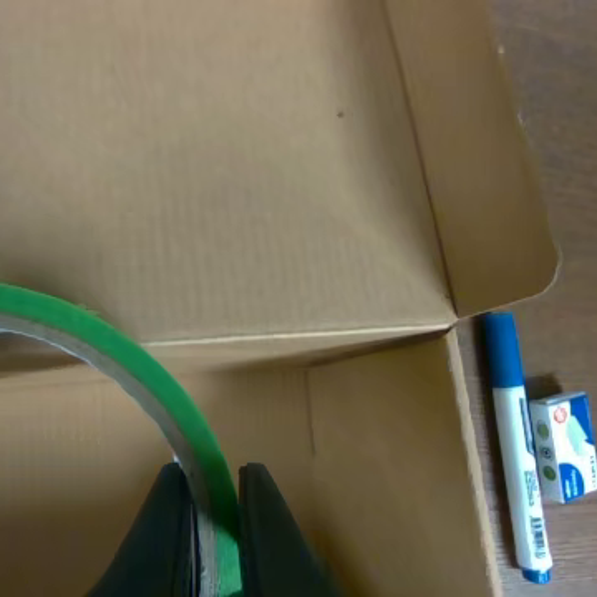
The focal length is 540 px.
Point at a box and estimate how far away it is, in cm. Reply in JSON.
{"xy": [564, 440], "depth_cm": 27.8}
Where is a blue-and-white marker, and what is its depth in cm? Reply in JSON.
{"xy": [498, 324], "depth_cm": 27.7}
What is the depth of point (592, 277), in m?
0.32
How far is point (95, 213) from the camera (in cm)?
13.5
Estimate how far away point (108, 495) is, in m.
0.20
